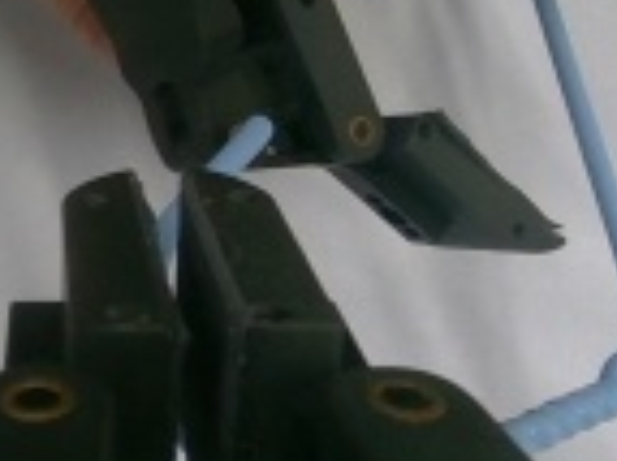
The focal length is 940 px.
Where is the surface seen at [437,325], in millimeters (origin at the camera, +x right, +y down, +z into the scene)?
(28, 22, 231)

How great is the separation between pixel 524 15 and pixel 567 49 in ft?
0.05

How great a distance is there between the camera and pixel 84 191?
0.11 meters

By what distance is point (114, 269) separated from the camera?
0.285 ft

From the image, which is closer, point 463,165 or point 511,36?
point 463,165

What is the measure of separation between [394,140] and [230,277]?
9.8cm

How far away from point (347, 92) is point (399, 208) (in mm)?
31

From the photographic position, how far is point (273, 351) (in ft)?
0.25

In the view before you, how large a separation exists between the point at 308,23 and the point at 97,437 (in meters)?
0.11

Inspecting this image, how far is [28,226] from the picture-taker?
226 mm

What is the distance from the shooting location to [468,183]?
0.18m

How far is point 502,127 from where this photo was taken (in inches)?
9.82

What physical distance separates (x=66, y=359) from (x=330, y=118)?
0.09 metres

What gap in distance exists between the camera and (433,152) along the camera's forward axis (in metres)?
0.18

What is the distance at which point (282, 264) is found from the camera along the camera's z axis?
3.43 inches

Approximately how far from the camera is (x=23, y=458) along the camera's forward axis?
0.06 metres

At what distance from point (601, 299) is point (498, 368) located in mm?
30

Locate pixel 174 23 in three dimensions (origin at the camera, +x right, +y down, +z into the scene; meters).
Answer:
(-0.021, -0.033, 0.147)

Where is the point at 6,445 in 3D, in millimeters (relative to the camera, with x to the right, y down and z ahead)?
(-21, 16, 65)
